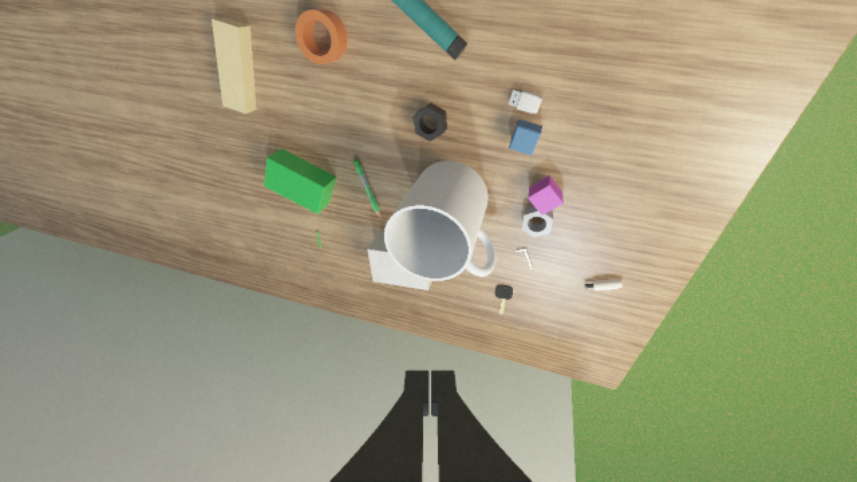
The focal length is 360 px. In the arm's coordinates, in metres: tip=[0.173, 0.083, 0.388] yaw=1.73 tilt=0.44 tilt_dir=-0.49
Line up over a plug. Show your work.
Plug: at (525, 101)
Where the gripper would land: (502, 147)
Offset right in the image ≈ 0.016 m
Offset up in the image ≈ 0.051 m
Image right, in the arm's axes = (cos(yaw), sin(yaw)) = (cos(1.73), sin(1.73)) = (-0.159, 0.987)
Image up, in the arm's axes = (-sin(yaw), cos(yaw)) = (-0.987, -0.159)
Move = offset right · image right + offset up · image up = 0.016 · (-0.159, 0.987) + 0.051 · (-0.987, -0.159) = (-0.053, 0.008) m
Target = tip + move = (0.173, 0.083) + (-0.053, 0.008) = (0.120, 0.091) m
Length of the move = √((-0.053)² + 0.008²) = 0.054 m
Lined up before the move (within 0.02 m)? 0.054 ≥ 0.02, so no
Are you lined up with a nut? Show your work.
Nut: at (423, 127)
Where the gripper would land: (502, 147)
Offset right in the image ≈ -0.087 m
Offset up in the image ≈ 0.016 m
Image right, in the arm's axes = (cos(yaw), sin(yaw)) = (cos(1.73), sin(1.73)) = (-0.159, 0.987)
Image up, in the arm's axes = (-sin(yaw), cos(yaw)) = (-0.987, -0.159)
Move = offset right · image right + offset up · image up = -0.087 · (-0.159, 0.987) + 0.016 · (-0.987, -0.159) = (-0.002, -0.088) m
Target = tip + move = (0.173, 0.083) + (-0.002, -0.088) = (0.171, -0.005) m
Length of the move = √((-0.002)² + (-0.088)²) = 0.088 m
Lined up (within 0.02 m)? 0.088 ≥ 0.02, so no
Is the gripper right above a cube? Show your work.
Cube: at (525, 137)
Where the gripper would land: (502, 147)
Offset right in the image ≈ 0.023 m
Offset up in the image ≈ 0.021 m
Image right, in the arm's axes = (cos(yaw), sin(yaw)) = (cos(1.73), sin(1.73)) = (-0.159, 0.987)
Image up, in the arm's axes = (-sin(yaw), cos(yaw)) = (-0.987, -0.159)
Move = offset right · image right + offset up · image up = 0.023 · (-0.159, 0.987) + 0.021 · (-0.987, -0.159) = (-0.024, 0.019) m
Target = tip + move = (0.173, 0.083) + (-0.024, 0.019) = (0.149, 0.102) m
Length of the move = √((-0.024)² + 0.019²) = 0.031 m
Lined up (within 0.02 m)? 0.031 ≥ 0.02, so no
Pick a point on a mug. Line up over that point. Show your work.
Mug: at (433, 232)
Where the gripper would land: (502, 147)
Offset right in the image ≈ -0.070 m
Offset up in the image ≈ -0.106 m
Image right, in the arm's axes = (cos(yaw), sin(yaw)) = (cos(1.73), sin(1.73)) = (-0.159, 0.987)
Image up, in the arm's axes = (-sin(yaw), cos(yaw)) = (-0.987, -0.159)
Move = offset right · image right + offset up · image up = -0.070 · (-0.159, 0.987) + (-0.106) · (-0.987, -0.159) = (0.116, -0.052) m
Target = tip + move = (0.173, 0.083) + (0.116, -0.052) = (0.289, 0.031) m
Length of the move = √(0.116² + (-0.052)²) = 0.127 m
Lined up before the move (within 0.02 m)? 0.127 ≥ 0.02, so no
